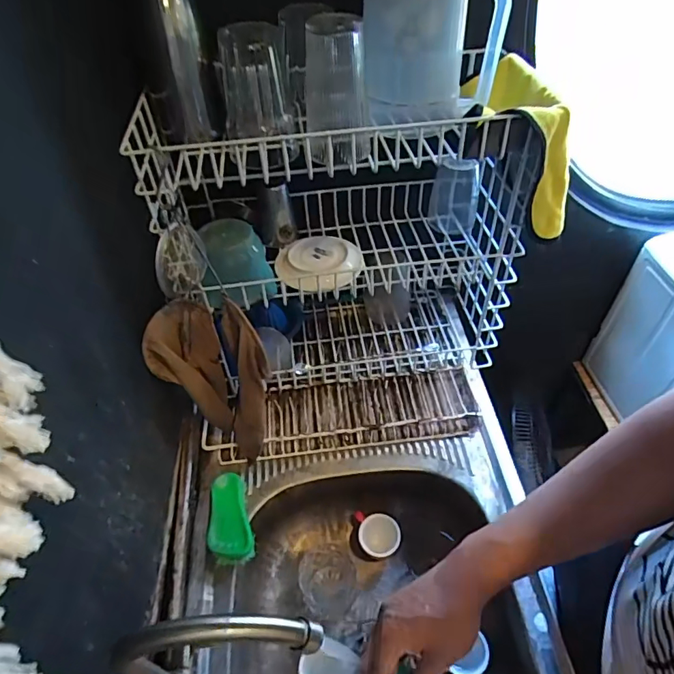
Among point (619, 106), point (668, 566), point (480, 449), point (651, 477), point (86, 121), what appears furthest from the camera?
point (619, 106)

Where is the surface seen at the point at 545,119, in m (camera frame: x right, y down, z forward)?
(0.228, -0.237, 0.530)

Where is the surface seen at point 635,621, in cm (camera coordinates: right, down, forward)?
(21.0, 20.1, 34.2)

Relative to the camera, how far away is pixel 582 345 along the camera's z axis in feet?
4.00

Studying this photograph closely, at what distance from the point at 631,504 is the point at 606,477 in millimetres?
27

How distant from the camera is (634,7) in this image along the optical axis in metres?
0.84

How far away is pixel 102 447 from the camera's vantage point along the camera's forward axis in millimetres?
472

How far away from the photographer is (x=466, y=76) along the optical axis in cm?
69.4

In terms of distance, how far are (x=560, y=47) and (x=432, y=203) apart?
1.176 feet

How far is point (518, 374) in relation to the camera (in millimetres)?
1284

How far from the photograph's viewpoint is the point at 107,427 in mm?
483

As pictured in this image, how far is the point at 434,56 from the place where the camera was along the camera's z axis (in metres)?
0.67

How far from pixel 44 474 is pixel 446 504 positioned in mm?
633

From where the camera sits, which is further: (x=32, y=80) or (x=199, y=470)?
(x=199, y=470)

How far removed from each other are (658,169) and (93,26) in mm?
1336

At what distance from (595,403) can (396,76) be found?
923 mm

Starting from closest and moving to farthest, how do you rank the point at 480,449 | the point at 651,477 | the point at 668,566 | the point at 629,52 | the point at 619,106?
1. the point at 668,566
2. the point at 651,477
3. the point at 480,449
4. the point at 629,52
5. the point at 619,106

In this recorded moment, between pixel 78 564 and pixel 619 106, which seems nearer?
pixel 78 564

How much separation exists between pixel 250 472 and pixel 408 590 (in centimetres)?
35.2

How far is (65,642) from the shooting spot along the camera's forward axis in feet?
1.26

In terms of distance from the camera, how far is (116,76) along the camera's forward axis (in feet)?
2.01

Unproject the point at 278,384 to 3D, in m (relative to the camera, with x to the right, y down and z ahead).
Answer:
(-0.099, 0.081, 0.828)

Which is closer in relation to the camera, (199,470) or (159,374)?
(159,374)
